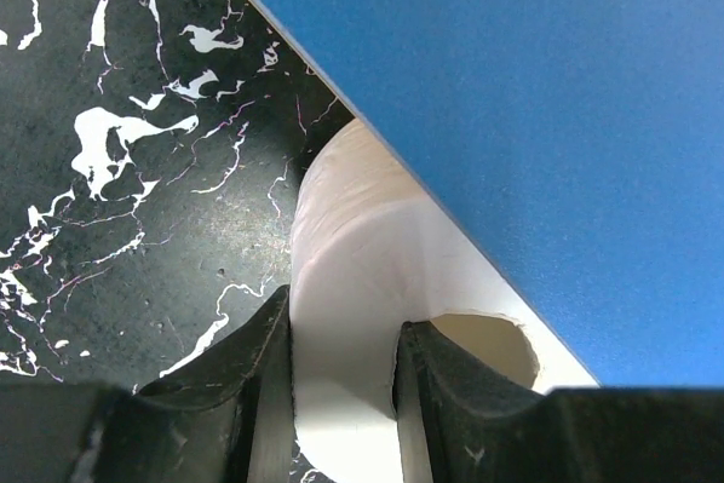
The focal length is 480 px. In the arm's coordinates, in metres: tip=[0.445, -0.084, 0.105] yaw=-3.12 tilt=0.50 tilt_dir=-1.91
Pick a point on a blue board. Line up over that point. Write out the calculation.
Blue board: pixel (561, 91)
Where the gripper would land: (348, 302)
Error right in the picture ≈ 0.022 m
Error up in the picture ≈ 0.070 m
Picture right, in the arm's axes = (cos(yaw), sin(yaw)) = (cos(-3.12), sin(-3.12)) = (-1.000, -0.022)
Picture up, in the arm's axes = (-sin(yaw), cos(yaw)) = (0.022, -1.000)
Move = error right × picture right + error up × picture up = 0.022 × (-1.000, -0.022) + 0.070 × (0.022, -1.000) = (-0.020, -0.070) m
New position = tip + move = (0.445, -0.084) + (-0.020, -0.070) = (0.425, -0.154) m
Length of the move = √((-0.020)² + (-0.070)²) = 0.073 m
Lined up before the move (within 0.02 m)? 0.073 ≥ 0.02, so no
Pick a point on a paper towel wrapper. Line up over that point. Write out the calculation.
Paper towel wrapper: pixel (380, 258)
Where the gripper would land: (348, 302)
Error right in the picture ≈ 0.003 m
Error up in the picture ≈ 0.030 m
Picture right, in the arm's axes = (cos(yaw), sin(yaw)) = (cos(-3.12), sin(-3.12)) = (-1.000, -0.022)
Picture up, in the arm's axes = (-sin(yaw), cos(yaw)) = (0.022, -1.000)
Move = error right × picture right + error up × picture up = 0.003 × (-1.000, -0.022) + 0.030 × (0.022, -1.000) = (-0.002, -0.030) m
New position = tip + move = (0.445, -0.084) + (-0.002, -0.030) = (0.443, -0.114) m
Length of the move = √((-0.002)² + (-0.030)²) = 0.030 m
Lined up before the move (within 0.02 m)? 0.030 ≥ 0.02, so no
